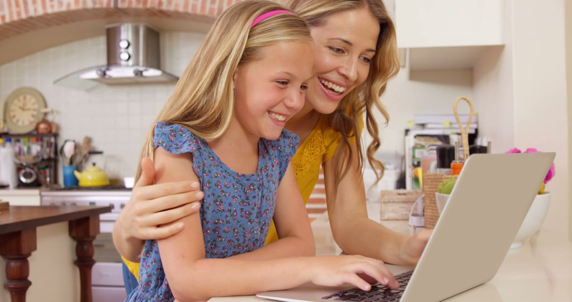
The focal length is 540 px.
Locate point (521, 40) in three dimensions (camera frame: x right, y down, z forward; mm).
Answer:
(707, -333, 1625)

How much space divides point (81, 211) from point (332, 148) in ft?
5.13

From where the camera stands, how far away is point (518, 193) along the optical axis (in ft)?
2.41

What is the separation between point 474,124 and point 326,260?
2.08 metres

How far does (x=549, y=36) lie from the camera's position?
1597mm

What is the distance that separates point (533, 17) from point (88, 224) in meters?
2.09

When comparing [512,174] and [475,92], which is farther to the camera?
[475,92]

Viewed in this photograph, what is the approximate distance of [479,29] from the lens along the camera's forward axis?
1.84 metres

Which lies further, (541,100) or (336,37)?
(541,100)

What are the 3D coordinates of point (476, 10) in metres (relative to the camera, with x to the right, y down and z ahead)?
(0.65, -0.48, 1.83)

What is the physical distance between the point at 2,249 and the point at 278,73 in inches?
65.7

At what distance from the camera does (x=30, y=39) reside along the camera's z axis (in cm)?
469

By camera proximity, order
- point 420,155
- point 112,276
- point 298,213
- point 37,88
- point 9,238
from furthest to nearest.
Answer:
point 37,88 > point 112,276 > point 420,155 > point 9,238 > point 298,213

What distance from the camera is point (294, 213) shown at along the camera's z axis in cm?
105

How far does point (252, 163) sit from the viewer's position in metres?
1.02

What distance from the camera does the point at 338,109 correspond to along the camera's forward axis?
1361 millimetres

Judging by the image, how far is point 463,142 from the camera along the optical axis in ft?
5.07

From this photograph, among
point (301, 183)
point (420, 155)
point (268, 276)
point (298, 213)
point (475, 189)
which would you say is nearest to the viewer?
point (475, 189)

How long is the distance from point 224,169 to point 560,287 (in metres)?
0.56

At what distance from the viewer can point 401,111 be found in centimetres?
305

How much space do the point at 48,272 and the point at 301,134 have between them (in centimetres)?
159

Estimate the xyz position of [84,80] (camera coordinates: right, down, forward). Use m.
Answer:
(-1.70, -0.60, 4.57)

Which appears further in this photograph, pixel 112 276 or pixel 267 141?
pixel 112 276
